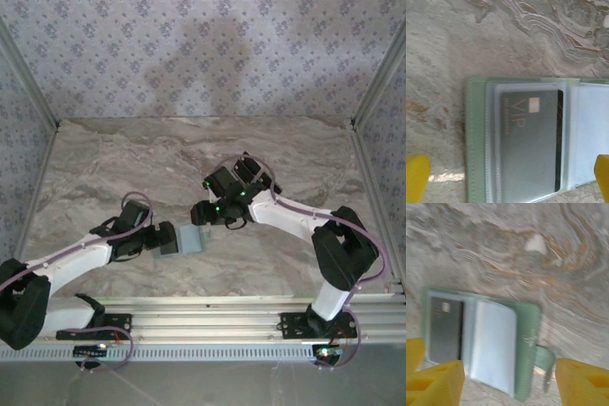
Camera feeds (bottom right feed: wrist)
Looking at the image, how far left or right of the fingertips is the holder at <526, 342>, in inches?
right by 0.7 inches
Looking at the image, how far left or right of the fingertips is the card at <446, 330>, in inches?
left by 3.1 inches
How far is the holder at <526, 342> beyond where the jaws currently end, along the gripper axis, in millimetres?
about 67 millimetres
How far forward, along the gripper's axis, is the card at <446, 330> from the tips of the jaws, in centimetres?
about 10.4 centimetres
